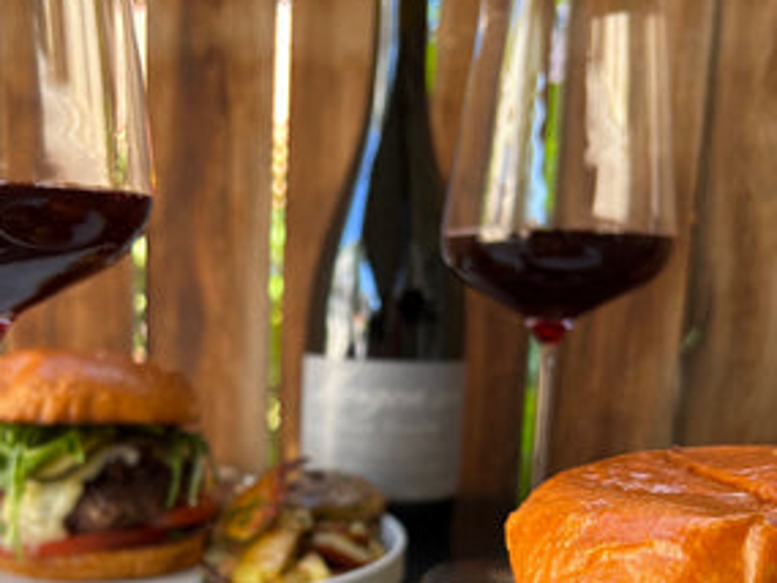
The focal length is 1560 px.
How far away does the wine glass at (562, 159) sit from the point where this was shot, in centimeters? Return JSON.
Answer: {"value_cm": 59.8}
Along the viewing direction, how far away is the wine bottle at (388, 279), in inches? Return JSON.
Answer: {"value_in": 29.0}
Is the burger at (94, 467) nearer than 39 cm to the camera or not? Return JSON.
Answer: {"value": false}
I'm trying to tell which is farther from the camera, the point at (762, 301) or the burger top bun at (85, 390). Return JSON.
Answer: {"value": "point at (762, 301)"}
